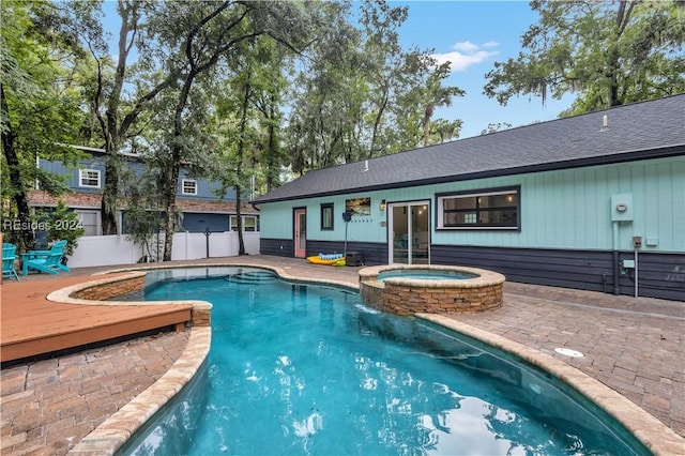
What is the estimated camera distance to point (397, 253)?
9.62 metres

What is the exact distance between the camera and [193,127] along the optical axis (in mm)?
12039

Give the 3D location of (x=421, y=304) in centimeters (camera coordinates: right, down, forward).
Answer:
(126, 122, 487)

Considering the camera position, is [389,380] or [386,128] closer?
[389,380]

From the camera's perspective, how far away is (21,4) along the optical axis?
916 cm

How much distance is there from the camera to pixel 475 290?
476 cm

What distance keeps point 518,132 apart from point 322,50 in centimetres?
784

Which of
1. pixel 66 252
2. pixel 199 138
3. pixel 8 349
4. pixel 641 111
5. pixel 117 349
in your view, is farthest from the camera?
pixel 199 138

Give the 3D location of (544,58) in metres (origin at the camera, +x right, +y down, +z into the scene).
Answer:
(9.09, -7.64, 13.71)

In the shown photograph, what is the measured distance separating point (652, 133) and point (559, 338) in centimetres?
501

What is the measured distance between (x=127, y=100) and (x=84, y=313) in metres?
12.9

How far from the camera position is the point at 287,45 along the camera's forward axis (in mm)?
11328

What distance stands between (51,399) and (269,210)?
1251cm

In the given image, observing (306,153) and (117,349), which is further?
(306,153)

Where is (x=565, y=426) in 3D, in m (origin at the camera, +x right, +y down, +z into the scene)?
(1.77, 1.58, 2.42)

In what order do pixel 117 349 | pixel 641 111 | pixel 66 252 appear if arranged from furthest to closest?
pixel 66 252 > pixel 641 111 > pixel 117 349

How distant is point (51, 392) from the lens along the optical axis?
2.46 metres

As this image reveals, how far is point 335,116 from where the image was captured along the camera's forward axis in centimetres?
1772

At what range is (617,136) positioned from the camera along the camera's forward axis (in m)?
6.26

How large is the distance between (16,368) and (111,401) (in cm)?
137

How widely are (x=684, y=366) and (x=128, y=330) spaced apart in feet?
18.8

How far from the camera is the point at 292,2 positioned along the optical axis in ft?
34.6

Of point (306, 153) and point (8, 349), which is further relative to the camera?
point (306, 153)
